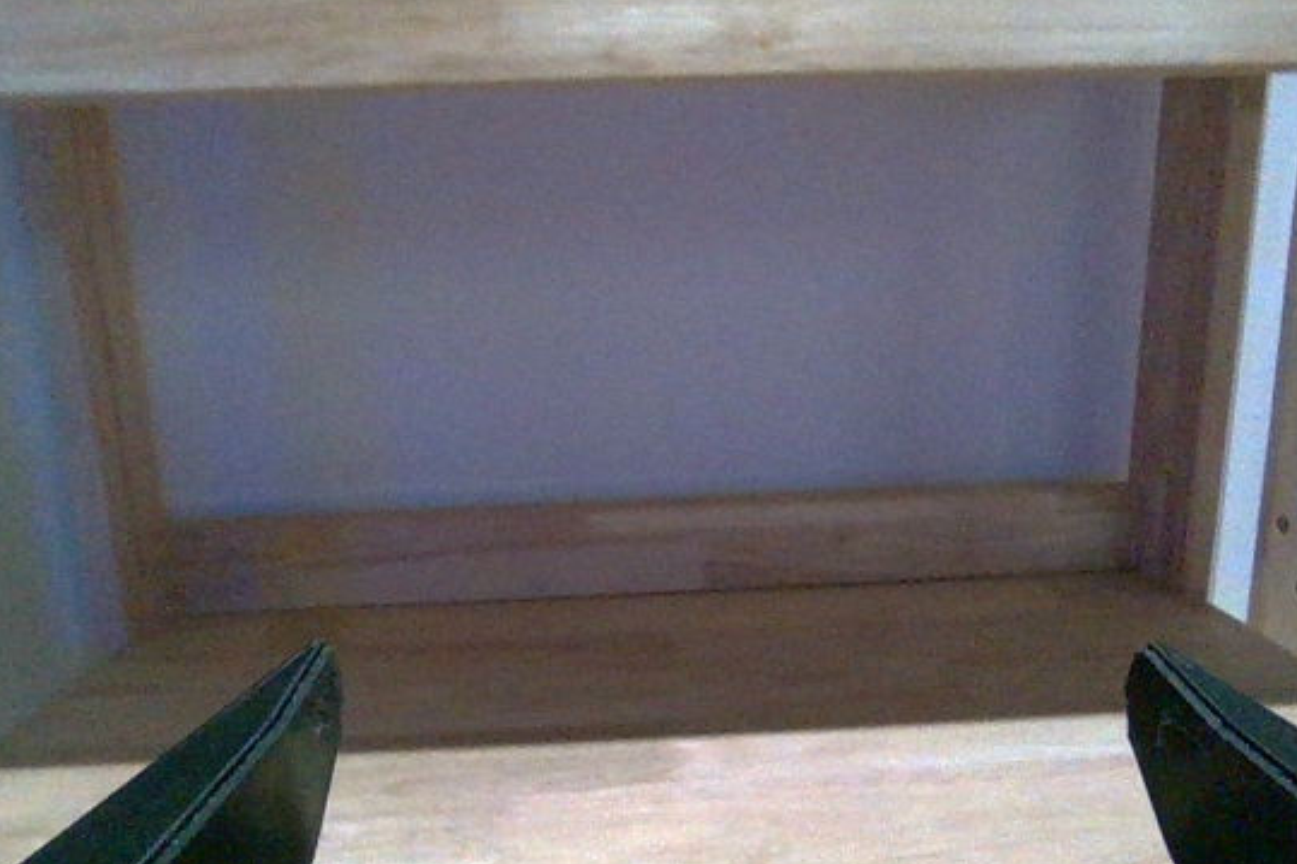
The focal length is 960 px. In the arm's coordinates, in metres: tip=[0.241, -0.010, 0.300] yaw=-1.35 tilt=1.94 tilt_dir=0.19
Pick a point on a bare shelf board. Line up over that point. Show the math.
Bare shelf board: pixel (672, 829)
Spot straight below the gripper: below the image
Error right in the image ~ -0.006 m
Error up in the image ~ 0.251 m
Image right, in the arm's axes = (cos(yaw), sin(yaw)) = (cos(-1.35), sin(-1.35)) = (0.219, -0.976)
Image up, in the arm's axes = (-sin(yaw), cos(yaw)) = (0.976, 0.219)
Move = error right * image right + error up * image up = -0.006 * (0.219, -0.976) + 0.251 * (0.976, 0.219) = (0.244, 0.061) m
New position = tip + move = (0.241, -0.010) + (0.244, 0.061) = (0.485, 0.051) m
Length of the move = sqrt(0.244**2 + 0.061**2) = 0.252 m
Already lined up (within 0.02 m)? 0.252 >= 0.02, so no
